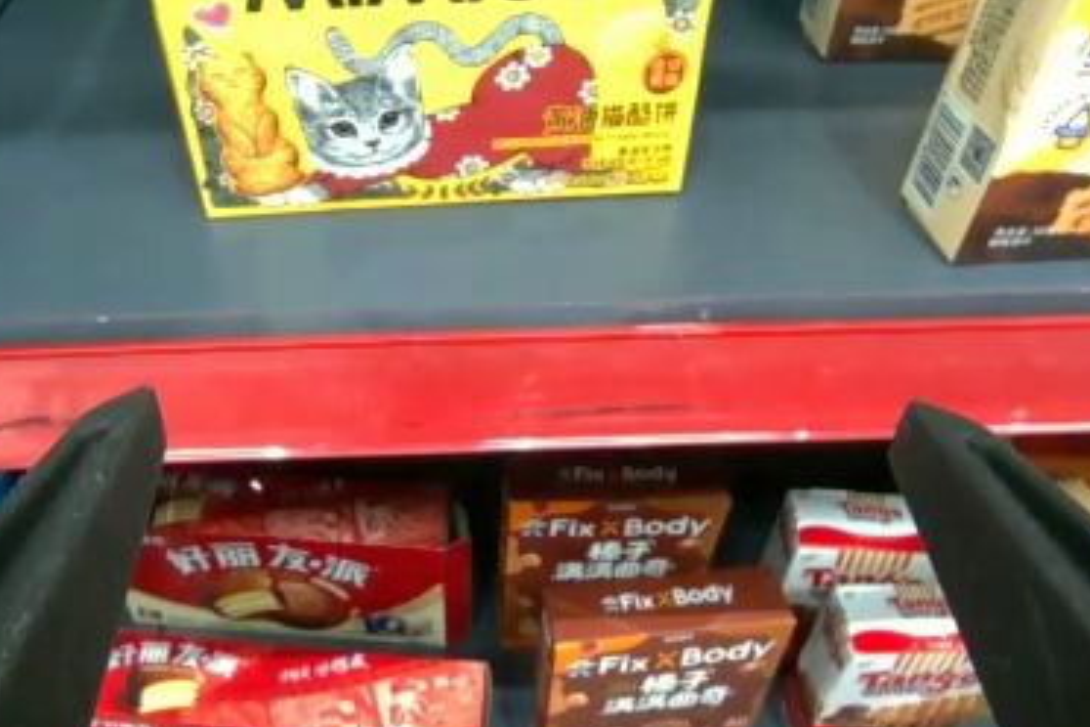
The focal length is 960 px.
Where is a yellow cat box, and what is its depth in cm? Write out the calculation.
Pixel: (417, 63)
Opposite edges: (171, 71), (698, 71)
Size in pixels = 698 - 171 = 527 px
True size ≈ 18.3 cm
Distance = focal length · true size / size in pixels = 960 · 18.3 / 527 = 33.3 cm
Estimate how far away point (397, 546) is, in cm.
62.9
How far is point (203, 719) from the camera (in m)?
0.544
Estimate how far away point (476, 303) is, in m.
0.326
